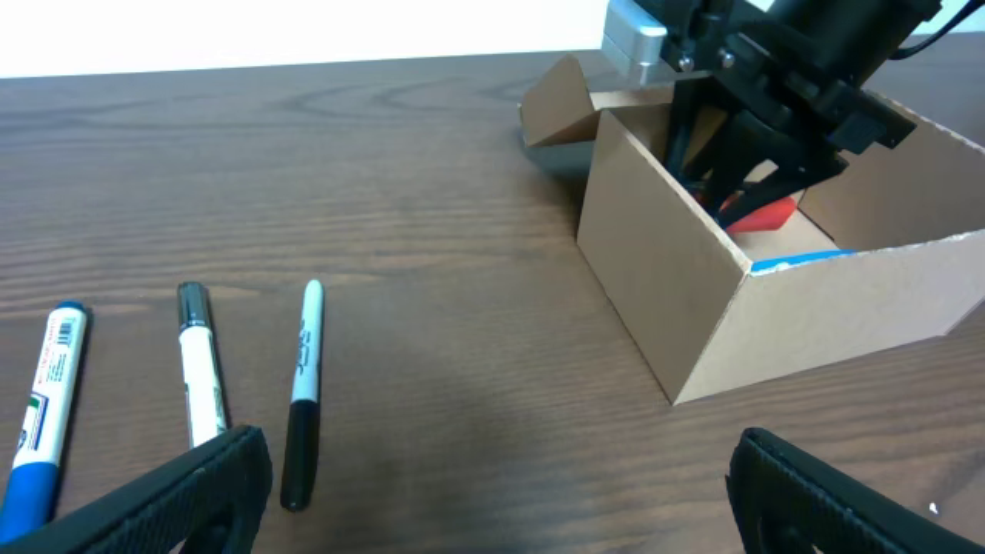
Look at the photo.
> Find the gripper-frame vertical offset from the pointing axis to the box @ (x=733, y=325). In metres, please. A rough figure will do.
The up/down offset of the box @ (x=733, y=325) from the tool axis, in the tool frame, is 0.04 m down.
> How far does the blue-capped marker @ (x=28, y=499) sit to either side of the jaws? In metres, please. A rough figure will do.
From here, 0.19 m to the left.
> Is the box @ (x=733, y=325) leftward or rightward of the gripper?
The answer is right.
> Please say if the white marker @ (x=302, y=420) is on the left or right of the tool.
Left for the white marker @ (x=302, y=420).
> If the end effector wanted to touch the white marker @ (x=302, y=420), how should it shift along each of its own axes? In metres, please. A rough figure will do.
Shift 0.09 m to the left, 0.09 m down and 0.11 m forward.
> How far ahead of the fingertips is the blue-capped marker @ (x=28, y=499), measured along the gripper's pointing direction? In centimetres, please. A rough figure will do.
Roughly 7 cm ahead of the tips.
